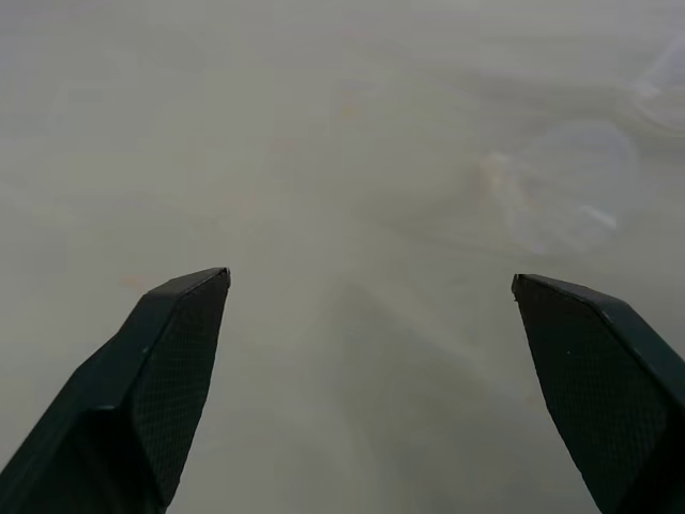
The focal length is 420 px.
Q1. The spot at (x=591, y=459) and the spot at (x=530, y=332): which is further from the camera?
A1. the spot at (x=530, y=332)

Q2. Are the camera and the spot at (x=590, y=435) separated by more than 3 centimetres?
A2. yes

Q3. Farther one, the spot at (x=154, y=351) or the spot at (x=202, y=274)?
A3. the spot at (x=202, y=274)

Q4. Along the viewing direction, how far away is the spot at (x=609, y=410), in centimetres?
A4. approx. 6.7 centimetres

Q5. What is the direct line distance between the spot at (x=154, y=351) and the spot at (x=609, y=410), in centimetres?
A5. approx. 7.2 centimetres

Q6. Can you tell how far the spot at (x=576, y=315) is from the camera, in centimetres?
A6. approx. 7.5 centimetres

